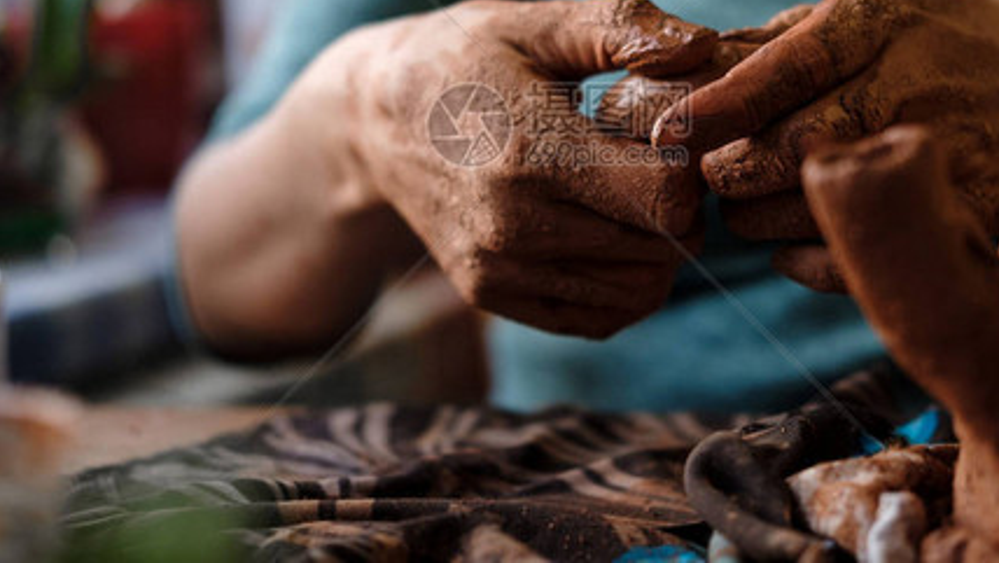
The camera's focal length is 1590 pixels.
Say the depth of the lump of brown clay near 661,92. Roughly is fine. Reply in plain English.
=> The camera is separated from the lump of brown clay near 661,92 by 417 millimeters.
